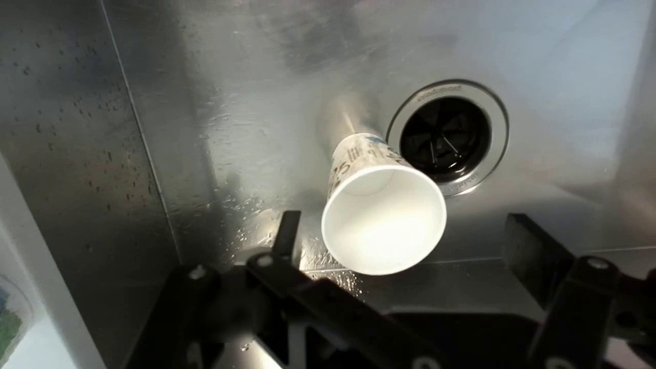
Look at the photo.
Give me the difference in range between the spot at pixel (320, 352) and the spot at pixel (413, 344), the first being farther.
25 mm
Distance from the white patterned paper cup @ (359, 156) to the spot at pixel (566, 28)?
211 mm
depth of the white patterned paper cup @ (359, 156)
281 mm
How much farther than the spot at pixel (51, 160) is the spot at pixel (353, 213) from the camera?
85 mm
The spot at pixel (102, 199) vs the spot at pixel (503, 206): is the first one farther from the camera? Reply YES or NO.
NO
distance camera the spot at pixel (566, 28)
316 mm
